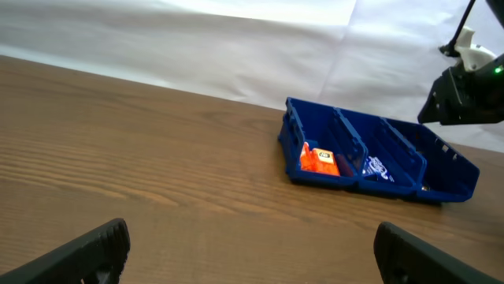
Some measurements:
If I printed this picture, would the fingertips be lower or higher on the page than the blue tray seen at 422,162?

lower

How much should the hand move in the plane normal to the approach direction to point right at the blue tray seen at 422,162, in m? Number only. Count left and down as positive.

(-0.251, 0.126)

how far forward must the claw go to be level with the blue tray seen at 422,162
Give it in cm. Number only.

27.8

